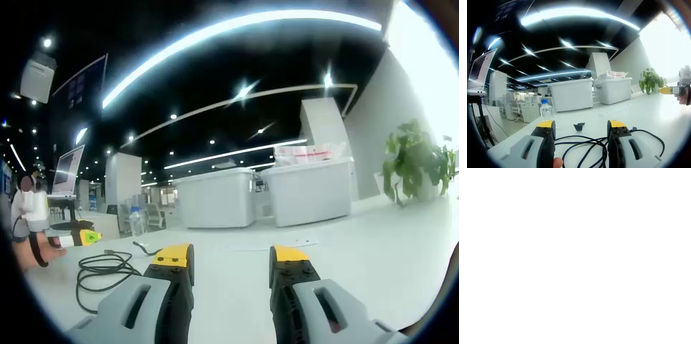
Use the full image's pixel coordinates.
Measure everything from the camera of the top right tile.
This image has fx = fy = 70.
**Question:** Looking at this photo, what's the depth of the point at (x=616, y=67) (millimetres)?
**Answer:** 3487mm

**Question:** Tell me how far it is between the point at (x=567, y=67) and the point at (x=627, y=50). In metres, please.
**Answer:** 3.534m

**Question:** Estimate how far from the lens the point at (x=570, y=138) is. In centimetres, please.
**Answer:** 19.9cm

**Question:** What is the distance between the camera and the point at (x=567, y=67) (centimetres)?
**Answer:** 451.2cm

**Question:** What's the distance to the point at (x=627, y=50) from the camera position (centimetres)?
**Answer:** 248.6cm

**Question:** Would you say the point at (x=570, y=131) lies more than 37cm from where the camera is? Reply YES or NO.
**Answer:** NO

